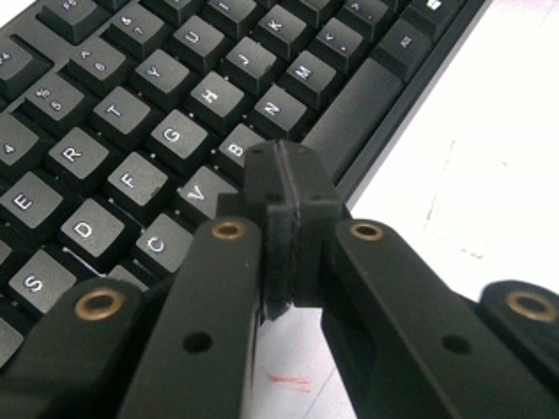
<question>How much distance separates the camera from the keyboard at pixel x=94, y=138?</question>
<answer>4.4 inches.</answer>
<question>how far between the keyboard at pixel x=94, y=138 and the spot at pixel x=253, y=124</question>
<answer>2.0 inches.</answer>
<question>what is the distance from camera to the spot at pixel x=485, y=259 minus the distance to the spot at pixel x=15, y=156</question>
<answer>1.5 inches.</answer>
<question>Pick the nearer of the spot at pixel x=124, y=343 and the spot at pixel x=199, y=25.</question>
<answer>The spot at pixel x=124, y=343.</answer>
